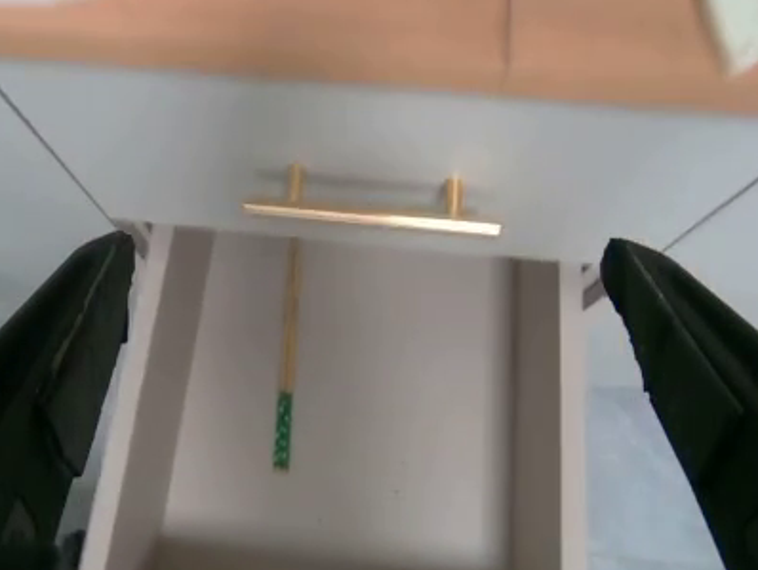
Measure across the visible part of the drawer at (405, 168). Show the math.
Actual size ≈ 37.7 cm
Edge pixels: (46, 140), (729, 195)
Apparent size = sqrt((729 - 46)^2 + (195 - 140)^2) = 685 px
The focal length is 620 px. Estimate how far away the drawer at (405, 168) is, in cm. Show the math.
Distance from the camera = focal length * actual size / apparent size = 620 * 37.7 / 685 = 34.1 cm
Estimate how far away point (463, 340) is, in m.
0.597
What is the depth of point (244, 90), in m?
0.281
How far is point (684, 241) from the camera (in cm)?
40.1
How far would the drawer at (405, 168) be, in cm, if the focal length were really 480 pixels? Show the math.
Distance from the camera = focal length * actual size / apparent size = 480 * 37.7 / 685 = 26.4 cm
